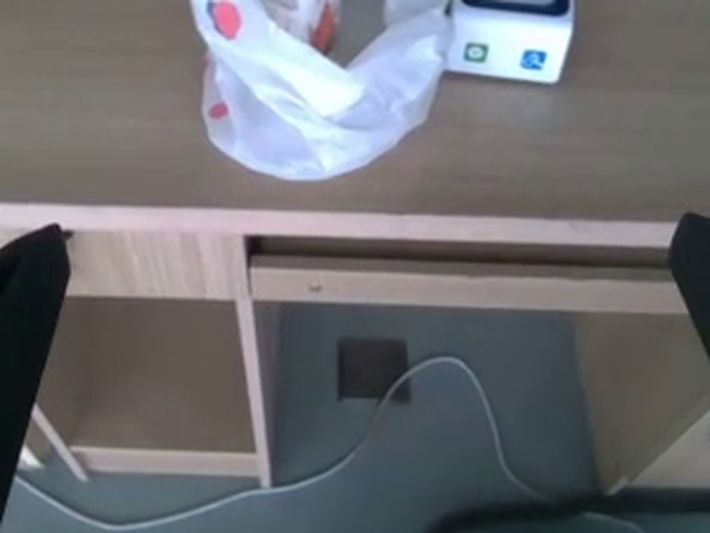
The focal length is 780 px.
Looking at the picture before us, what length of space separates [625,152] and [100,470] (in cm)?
86.8

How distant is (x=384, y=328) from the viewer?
52.08 inches

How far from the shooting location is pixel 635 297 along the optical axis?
0.68m

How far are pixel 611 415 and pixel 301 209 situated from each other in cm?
76.4

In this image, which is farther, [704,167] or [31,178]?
[704,167]

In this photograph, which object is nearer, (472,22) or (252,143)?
(252,143)

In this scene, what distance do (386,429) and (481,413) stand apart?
0.502 ft

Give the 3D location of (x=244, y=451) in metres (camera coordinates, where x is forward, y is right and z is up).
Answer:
(1.065, -0.150, -0.254)

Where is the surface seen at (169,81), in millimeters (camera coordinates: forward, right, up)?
(624, -149, 148)

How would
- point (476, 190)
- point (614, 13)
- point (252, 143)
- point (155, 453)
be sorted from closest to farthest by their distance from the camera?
point (252, 143) < point (476, 190) < point (614, 13) < point (155, 453)

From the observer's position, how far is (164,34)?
65.7cm

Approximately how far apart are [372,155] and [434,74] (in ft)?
0.23

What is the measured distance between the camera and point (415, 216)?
56.0 cm

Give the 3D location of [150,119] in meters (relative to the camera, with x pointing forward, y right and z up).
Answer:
(0.598, -0.157, 0.113)

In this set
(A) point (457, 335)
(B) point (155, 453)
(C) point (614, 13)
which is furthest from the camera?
(A) point (457, 335)

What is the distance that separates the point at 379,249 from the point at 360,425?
2.031 ft

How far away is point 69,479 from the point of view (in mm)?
1137

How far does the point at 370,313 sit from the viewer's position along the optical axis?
1338 mm

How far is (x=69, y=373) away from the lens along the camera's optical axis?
105.1cm

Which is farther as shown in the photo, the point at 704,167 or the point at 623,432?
the point at 623,432

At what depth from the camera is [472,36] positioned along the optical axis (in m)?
0.62

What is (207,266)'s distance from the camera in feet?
2.08

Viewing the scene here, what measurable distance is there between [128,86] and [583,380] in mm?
909
